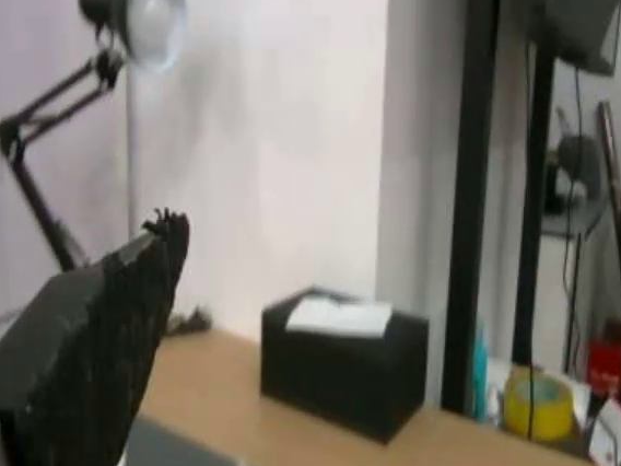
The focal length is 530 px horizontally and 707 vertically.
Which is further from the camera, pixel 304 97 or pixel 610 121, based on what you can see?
pixel 610 121

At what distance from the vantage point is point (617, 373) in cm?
220.7

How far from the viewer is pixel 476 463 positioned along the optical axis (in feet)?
2.026

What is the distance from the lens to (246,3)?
0.859 meters

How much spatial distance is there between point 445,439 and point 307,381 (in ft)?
0.612

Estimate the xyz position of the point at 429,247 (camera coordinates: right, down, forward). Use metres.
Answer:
(0.209, 0.019, 0.908)

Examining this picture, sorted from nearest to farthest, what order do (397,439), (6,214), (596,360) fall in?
1. (397,439)
2. (6,214)
3. (596,360)

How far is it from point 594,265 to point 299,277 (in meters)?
1.936

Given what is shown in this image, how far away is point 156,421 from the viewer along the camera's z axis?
2.256 ft

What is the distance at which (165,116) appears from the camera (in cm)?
98.1

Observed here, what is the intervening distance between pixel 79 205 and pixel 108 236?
80 mm

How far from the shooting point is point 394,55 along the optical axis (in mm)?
753

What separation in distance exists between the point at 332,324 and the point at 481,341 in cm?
41.5

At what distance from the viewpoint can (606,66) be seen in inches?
46.72

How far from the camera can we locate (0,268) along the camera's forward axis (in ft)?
3.973

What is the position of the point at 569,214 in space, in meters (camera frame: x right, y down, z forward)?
(0.901, -0.047, 1.749)

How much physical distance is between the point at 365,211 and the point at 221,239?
28.6 centimetres

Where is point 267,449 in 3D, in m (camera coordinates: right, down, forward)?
(-0.049, 0.193, 0.638)

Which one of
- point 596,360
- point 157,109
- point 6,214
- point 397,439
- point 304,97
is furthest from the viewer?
point 596,360

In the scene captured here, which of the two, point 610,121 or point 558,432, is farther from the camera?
point 610,121

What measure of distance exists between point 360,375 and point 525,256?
2.559ft

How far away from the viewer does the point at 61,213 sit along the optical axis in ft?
3.575

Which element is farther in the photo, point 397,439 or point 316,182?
point 316,182
